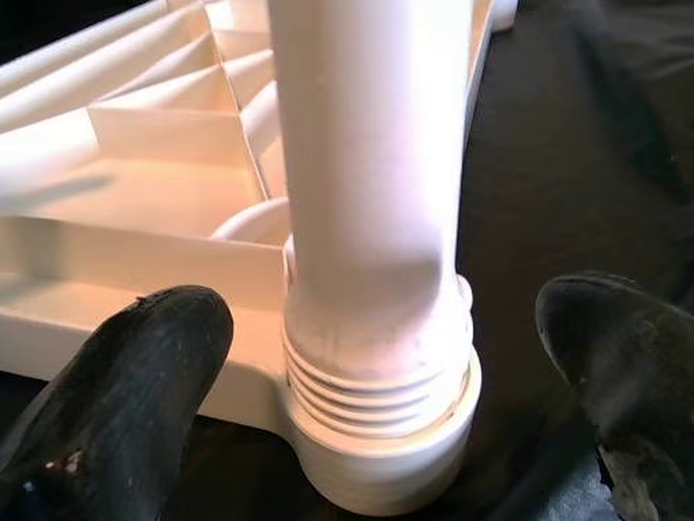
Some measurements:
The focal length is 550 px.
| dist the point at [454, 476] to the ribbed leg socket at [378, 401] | 3.3 centimetres |
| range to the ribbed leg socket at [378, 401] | 11.5 centimetres |
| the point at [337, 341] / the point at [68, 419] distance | 5.9 centimetres |
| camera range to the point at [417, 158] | 9.1 centimetres |
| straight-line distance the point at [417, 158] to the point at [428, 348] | 4.2 centimetres |
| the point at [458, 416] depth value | 12.0 centimetres |
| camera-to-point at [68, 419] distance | 6.2 centimetres |
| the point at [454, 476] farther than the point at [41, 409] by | 6.7 centimetres |
